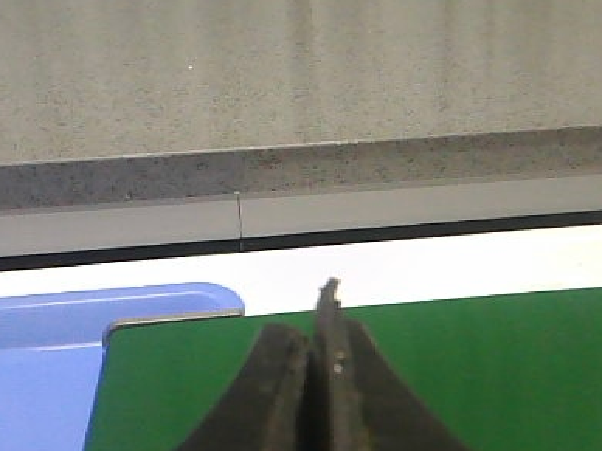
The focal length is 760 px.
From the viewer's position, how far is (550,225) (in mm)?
650

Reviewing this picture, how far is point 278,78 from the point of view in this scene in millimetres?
716

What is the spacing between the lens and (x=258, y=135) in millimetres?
604

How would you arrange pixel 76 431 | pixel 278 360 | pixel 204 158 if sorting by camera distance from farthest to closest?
pixel 204 158 → pixel 76 431 → pixel 278 360

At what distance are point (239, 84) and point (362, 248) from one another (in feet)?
0.653

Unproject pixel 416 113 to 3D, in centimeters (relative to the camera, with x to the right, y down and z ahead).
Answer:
(9.6, -9.3, 63.0)

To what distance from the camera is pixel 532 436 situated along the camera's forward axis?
363 millimetres

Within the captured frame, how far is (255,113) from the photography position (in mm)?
641

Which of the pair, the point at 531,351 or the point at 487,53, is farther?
the point at 487,53

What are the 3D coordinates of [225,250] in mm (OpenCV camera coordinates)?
(-63, 21, 638)

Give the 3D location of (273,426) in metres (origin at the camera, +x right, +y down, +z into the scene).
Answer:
(-0.003, 0.023, 0.087)

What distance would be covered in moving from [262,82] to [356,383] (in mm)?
630

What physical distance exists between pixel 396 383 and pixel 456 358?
1.069ft

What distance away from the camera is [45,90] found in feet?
2.291

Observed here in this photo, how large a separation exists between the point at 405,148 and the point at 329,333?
0.496m

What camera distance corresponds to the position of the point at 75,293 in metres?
0.535

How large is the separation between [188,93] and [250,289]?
20.6 centimetres

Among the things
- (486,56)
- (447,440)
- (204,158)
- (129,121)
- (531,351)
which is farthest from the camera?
(486,56)

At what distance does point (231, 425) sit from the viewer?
0.088 m

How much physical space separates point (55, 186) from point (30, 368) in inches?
5.64

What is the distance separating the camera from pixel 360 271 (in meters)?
0.600

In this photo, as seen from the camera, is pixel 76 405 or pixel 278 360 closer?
pixel 278 360

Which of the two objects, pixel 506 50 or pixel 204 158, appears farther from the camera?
pixel 506 50
